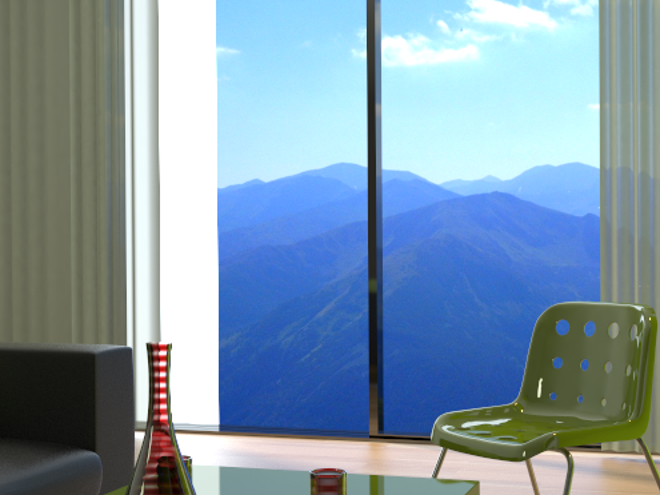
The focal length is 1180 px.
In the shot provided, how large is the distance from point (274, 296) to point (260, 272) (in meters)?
0.28

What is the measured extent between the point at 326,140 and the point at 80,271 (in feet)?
20.0

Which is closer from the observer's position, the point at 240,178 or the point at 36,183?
the point at 36,183

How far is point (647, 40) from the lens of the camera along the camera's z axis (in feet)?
16.8

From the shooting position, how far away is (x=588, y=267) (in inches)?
449

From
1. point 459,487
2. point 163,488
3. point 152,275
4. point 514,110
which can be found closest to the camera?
point 163,488

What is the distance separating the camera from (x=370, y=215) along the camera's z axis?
18.6ft

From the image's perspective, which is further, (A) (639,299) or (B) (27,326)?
(B) (27,326)

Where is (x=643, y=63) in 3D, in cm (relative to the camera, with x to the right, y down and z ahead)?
(135, -79, 511)

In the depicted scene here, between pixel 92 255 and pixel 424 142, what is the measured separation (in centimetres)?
630

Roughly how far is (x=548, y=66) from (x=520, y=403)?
8454mm

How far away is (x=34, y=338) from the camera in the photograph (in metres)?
6.05

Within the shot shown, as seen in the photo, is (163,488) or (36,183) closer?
(163,488)

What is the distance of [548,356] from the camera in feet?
11.5

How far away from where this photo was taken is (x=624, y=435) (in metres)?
3.11

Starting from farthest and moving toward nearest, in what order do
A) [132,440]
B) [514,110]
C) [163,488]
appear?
[514,110], [132,440], [163,488]

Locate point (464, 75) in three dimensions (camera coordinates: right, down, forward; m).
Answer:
(1.33, -1.70, 11.72)

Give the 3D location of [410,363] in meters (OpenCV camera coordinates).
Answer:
(0.80, 1.16, 11.81)

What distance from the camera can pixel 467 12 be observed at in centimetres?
1171

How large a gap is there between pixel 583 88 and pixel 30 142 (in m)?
6.76

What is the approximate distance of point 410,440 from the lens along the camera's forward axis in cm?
556

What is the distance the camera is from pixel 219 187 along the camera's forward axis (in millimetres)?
11653

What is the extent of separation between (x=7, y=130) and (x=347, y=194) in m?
6.03
